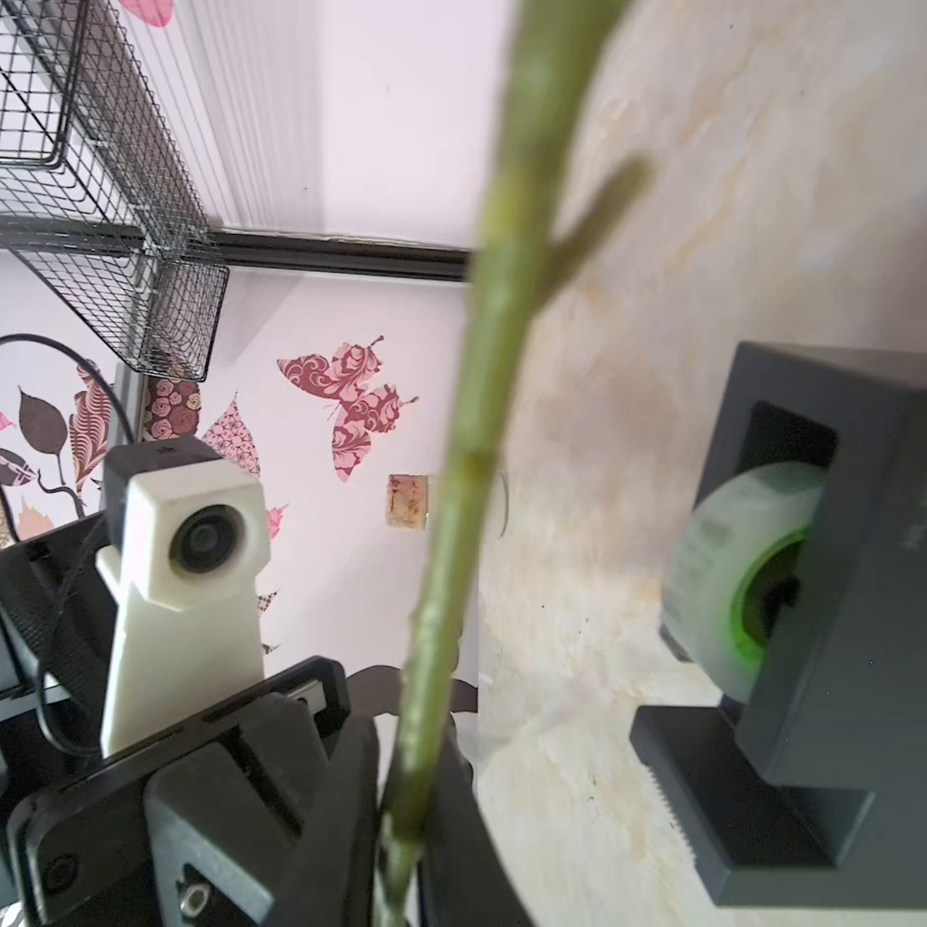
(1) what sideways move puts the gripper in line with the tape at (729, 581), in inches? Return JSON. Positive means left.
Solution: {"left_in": -2.8}
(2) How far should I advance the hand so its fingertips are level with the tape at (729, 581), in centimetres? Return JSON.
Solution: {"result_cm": 2.5}
